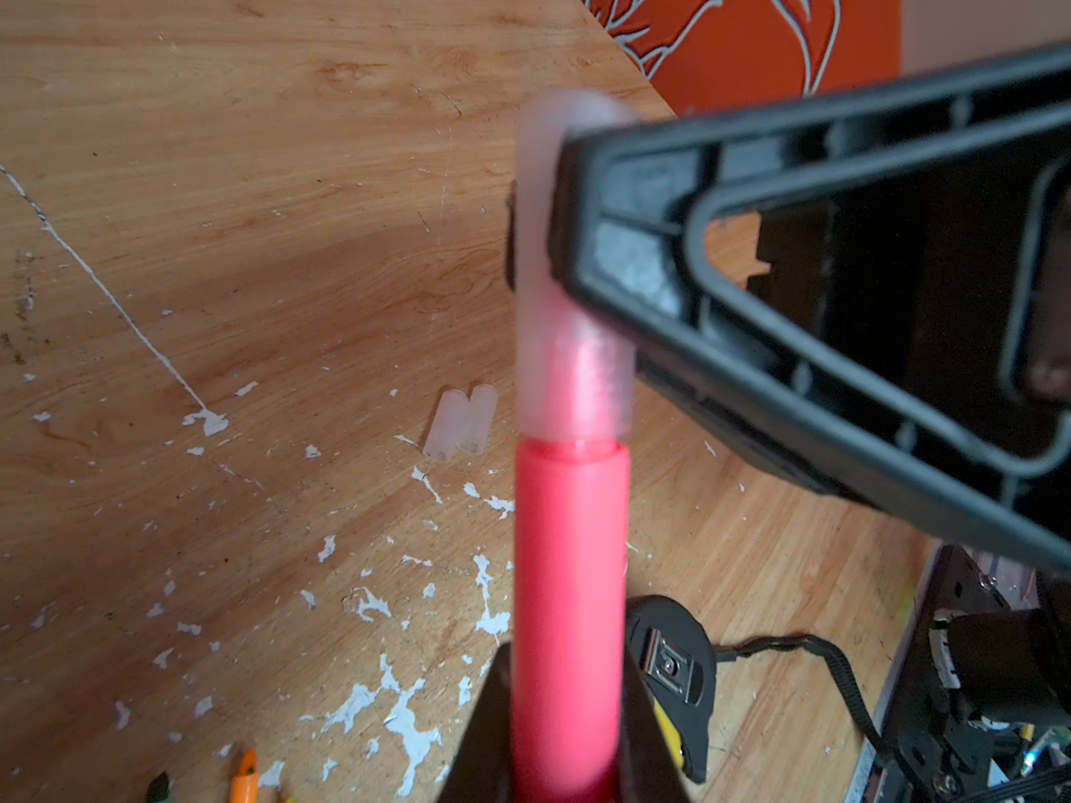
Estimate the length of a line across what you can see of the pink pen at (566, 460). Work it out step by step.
Real span: about 1.4 cm
Edge pixels: (516, 460), (628, 460)
Apparent span = 628 - 516 = 112 px
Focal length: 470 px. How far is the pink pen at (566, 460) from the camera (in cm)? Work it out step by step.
Distance from the camera = focal length * real span / apparent span = 470 * 1.4 / 112 = 5.9 cm
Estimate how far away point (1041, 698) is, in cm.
28.1
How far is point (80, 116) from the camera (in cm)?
25.4
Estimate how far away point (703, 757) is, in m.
0.211
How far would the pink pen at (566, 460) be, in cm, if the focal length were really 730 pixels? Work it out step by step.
Distance from the camera = focal length * real span / apparent span = 730 * 1.4 / 112 = 9.1 cm
